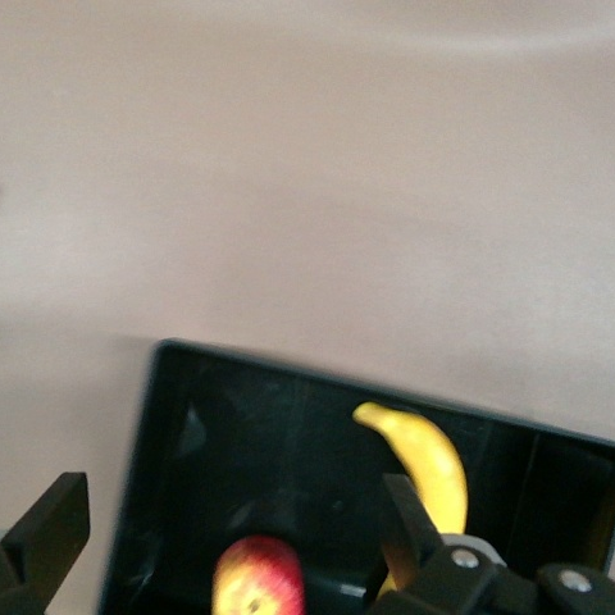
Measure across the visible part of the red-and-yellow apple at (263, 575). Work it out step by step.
Real size ≈ 6.6 cm
Endpoints: (214, 575), (301, 575)
Size in pixels = 301 - 214 = 87 px
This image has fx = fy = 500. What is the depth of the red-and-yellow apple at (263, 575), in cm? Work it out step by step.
Depth = focal length × real size / size in pixels = 500 × 6.6 / 87 = 37.9 cm
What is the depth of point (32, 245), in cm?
42.8
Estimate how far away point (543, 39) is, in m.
0.409
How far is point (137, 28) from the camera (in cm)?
42.1
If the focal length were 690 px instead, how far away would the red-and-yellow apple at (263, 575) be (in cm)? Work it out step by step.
Depth = focal length × real size / size in pixels = 690 × 6.6 / 87 = 52.3 cm
